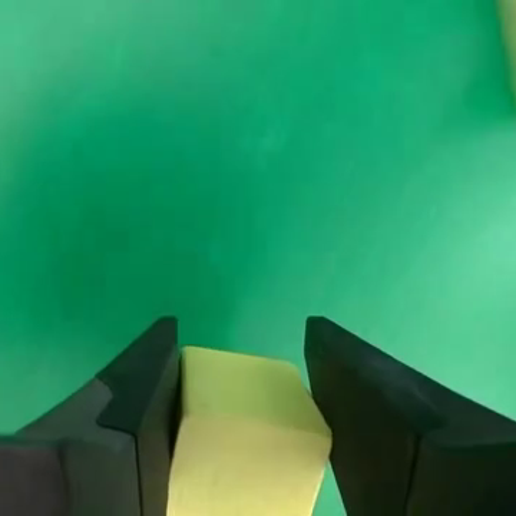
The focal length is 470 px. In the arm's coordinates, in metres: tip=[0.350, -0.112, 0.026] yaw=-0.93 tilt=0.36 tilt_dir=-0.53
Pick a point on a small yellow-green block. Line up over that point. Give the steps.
Small yellow-green block: at (234, 432)
Where the gripper would land: (244, 343)
Gap right in the picture ≈ -0.013 m
Gap up in the picture ≈ -0.007 m
Picture right, in the arm's axes = (cos(yaw), sin(yaw)) = (cos(-0.93), sin(-0.93)) = (0.598, -0.802)
Picture up, in the arm's axes = (-sin(yaw), cos(yaw)) = (0.802, 0.598)
Move = gap right * picture right + gap up * picture up = -0.013 * (0.598, -0.802) + (-0.007) * (0.802, 0.598) = (-0.013, 0.006) m
Goal = tip + move = (0.350, -0.112) + (-0.013, 0.006) = (0.337, -0.106) m
Distance to move = sqrt((-0.013)^2 + 0.006^2) = 0.014 m
Already lined up (within 0.02 m)? 0.014 < 0.02, so yes
